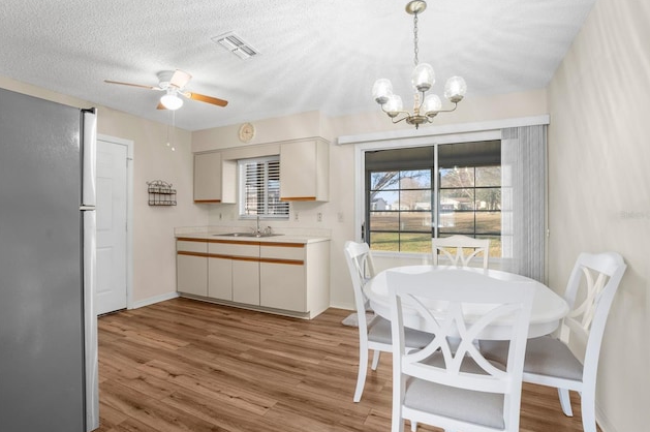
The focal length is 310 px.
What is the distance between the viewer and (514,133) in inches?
121

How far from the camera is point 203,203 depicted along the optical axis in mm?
4834

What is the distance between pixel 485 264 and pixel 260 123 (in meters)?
3.15

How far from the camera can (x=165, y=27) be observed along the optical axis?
215 cm

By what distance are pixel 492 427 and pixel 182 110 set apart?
162 inches

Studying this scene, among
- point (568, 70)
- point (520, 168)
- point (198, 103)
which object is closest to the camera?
point (568, 70)

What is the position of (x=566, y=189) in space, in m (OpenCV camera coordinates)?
(1.89, -0.21, 2.44)

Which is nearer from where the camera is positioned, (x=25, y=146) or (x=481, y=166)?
(x=25, y=146)

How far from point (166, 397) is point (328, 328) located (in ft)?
5.37

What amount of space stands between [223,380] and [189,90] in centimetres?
276

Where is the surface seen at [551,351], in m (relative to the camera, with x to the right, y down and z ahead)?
(1.13, 0.68, 1.57)

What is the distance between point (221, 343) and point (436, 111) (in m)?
2.65

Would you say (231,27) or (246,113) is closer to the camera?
(231,27)

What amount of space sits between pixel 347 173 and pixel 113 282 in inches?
122

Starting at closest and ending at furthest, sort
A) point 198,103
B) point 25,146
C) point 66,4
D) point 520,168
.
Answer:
1. point 25,146
2. point 66,4
3. point 520,168
4. point 198,103

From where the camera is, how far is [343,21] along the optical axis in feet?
6.72

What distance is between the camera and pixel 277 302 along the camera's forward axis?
3674mm

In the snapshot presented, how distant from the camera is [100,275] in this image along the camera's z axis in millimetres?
3616

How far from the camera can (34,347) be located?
139 centimetres

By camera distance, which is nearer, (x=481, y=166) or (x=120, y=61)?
(x=120, y=61)

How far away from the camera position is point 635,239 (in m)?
1.47

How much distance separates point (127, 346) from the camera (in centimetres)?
282

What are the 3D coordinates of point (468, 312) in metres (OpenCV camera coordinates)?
(0.64, 0.43, 1.40)
